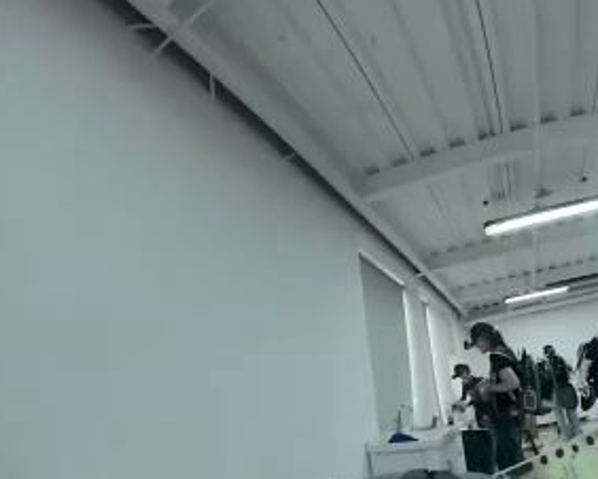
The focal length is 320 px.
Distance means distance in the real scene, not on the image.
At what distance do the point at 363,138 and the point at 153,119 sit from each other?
56.01 inches

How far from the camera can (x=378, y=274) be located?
352.4 cm

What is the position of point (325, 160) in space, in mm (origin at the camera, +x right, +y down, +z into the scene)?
(171, -563, 2342)

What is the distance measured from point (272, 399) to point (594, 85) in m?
2.815

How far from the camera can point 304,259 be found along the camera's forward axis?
2.124m

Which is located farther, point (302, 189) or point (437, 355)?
point (437, 355)

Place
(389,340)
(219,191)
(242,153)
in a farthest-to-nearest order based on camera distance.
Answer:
1. (389,340)
2. (242,153)
3. (219,191)

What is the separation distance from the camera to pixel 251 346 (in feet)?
4.920

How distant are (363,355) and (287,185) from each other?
52.81 inches

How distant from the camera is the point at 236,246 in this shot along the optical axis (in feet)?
5.510

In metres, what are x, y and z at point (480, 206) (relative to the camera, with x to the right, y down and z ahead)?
(1.814, -0.414, 2.985)

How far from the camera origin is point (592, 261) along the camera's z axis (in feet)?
11.263

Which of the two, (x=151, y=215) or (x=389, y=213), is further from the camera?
(x=389, y=213)

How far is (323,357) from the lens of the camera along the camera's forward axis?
74.51 inches

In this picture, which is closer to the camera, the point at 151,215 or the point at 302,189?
the point at 151,215

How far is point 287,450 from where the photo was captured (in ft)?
4.473

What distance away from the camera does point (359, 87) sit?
6.565 feet

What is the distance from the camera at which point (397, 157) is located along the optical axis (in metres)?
2.519

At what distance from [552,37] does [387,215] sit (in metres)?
2.155

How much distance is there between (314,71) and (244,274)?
1243 millimetres

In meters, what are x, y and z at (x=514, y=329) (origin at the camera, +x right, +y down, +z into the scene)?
(3.384, 1.361, 4.177)

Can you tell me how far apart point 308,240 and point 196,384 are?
1.270 metres

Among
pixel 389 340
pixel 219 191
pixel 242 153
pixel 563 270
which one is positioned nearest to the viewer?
pixel 219 191
